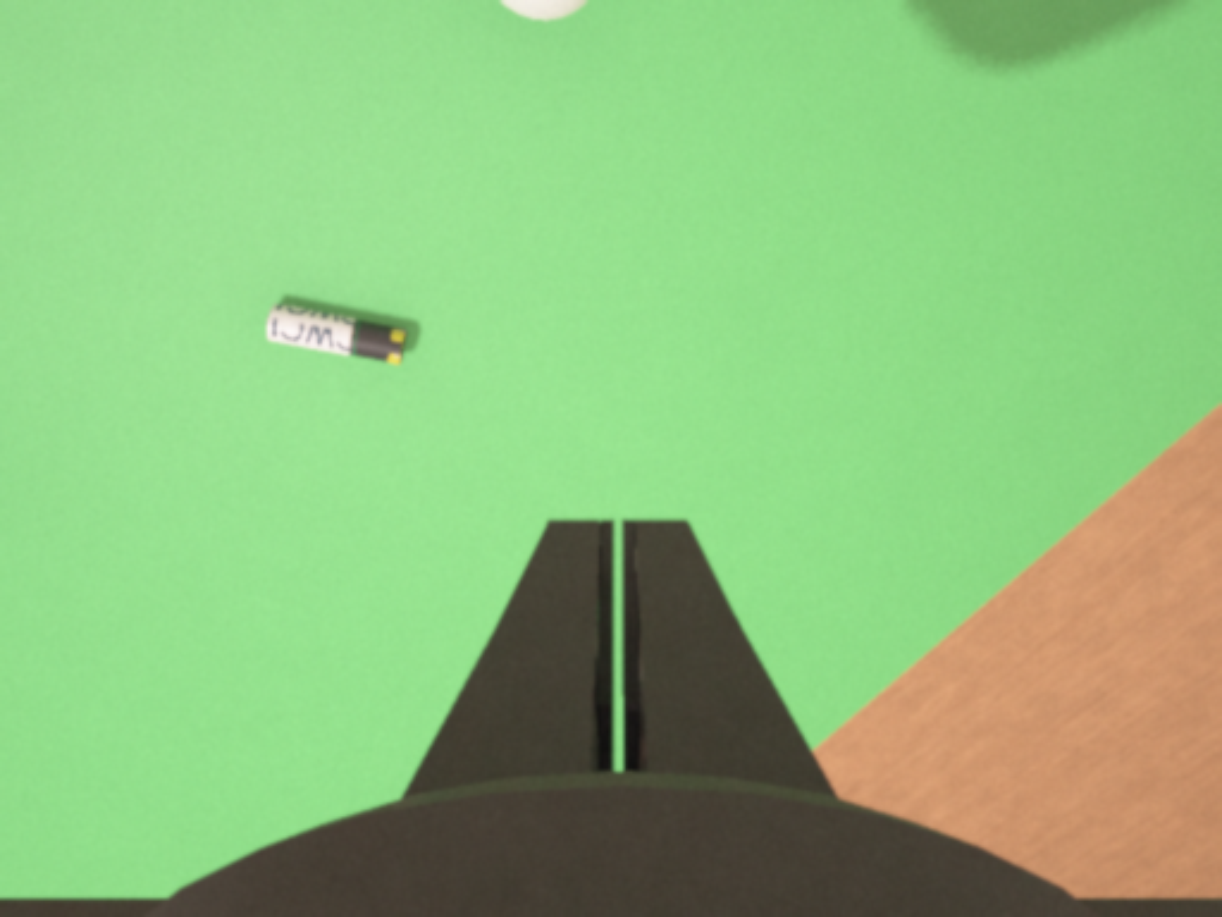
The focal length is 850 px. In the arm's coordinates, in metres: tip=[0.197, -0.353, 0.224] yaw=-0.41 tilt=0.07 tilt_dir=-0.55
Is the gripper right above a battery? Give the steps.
Battery: pixel (335, 333)
Going straight down, the gripper lands at: (572, 136)
Gap right in the picture ≈ -0.093 m
Gap up in the picture ≈ -0.065 m
Picture right, in the arm's axes = (cos(yaw), sin(yaw)) = (cos(-0.41), sin(-0.41)) = (0.917, -0.399)
Picture up, in the arm's axes = (-sin(yaw), cos(yaw)) = (0.399, 0.917)
Move = gap right * picture right + gap up * picture up = -0.093 * (0.917, -0.399) + (-0.065) * (0.399, 0.917) = (-0.111, -0.022) m
New position = tip + move = (0.197, -0.353) + (-0.111, -0.022) = (0.086, -0.375) m
Distance to move = sqrt((-0.111)^2 + (-0.022)^2) = 0.113 m
Lined up (within 0.02 m)? 0.113 >= 0.02, so no
